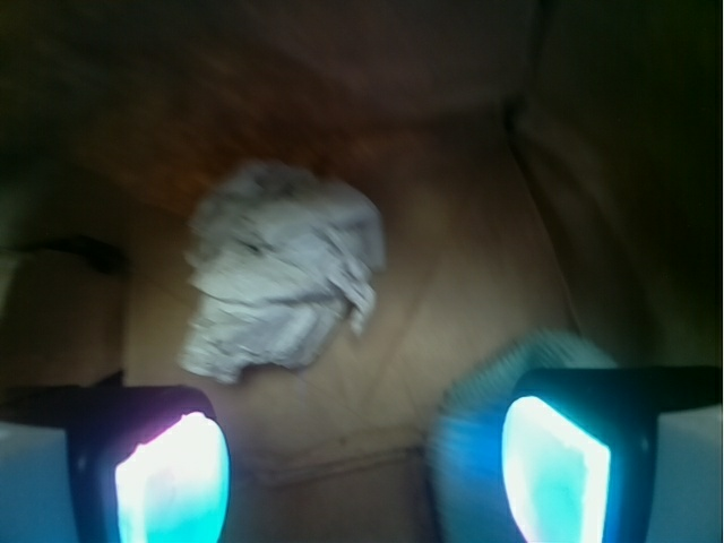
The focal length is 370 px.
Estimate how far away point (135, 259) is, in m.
0.140
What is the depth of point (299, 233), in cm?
9.5
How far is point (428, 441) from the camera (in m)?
0.112
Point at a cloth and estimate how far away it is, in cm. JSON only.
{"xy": [285, 257], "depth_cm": 9.7}
